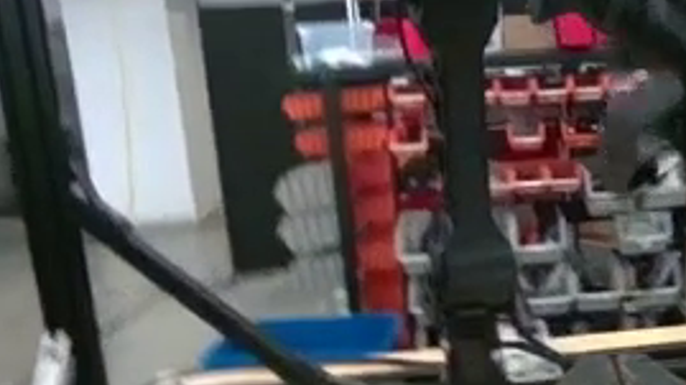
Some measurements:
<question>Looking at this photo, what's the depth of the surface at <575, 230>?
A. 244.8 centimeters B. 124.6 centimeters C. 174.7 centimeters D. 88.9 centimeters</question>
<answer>A. 244.8 centimeters</answer>
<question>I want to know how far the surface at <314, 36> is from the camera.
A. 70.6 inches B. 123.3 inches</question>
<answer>B. 123.3 inches</answer>
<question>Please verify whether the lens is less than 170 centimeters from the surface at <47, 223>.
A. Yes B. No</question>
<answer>A. Yes</answer>
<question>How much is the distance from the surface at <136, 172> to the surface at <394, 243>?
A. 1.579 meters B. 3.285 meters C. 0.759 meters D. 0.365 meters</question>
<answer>B. 3.285 meters</answer>
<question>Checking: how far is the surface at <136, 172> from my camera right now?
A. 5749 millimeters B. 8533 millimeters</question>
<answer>A. 5749 millimeters</answer>
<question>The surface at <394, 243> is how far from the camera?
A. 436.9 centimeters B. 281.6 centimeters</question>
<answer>B. 281.6 centimeters</answer>
